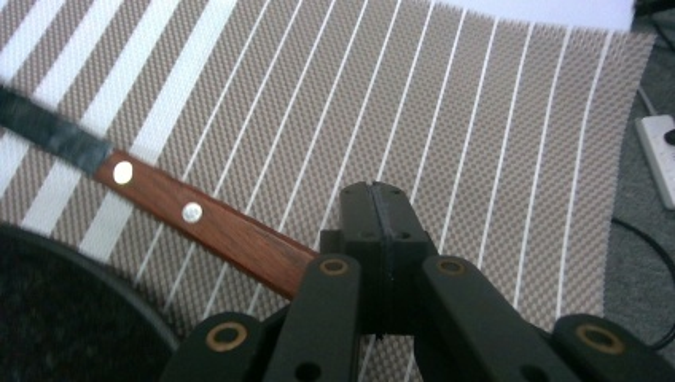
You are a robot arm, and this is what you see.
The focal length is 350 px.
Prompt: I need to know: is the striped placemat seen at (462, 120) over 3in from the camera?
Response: yes

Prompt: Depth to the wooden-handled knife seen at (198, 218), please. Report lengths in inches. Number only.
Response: 4.1

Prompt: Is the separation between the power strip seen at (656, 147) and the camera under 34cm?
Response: no

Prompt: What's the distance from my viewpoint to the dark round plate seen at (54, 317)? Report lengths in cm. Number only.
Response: 9.1

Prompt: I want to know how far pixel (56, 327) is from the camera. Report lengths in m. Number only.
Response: 0.090

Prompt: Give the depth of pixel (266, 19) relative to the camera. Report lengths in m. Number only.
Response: 0.134

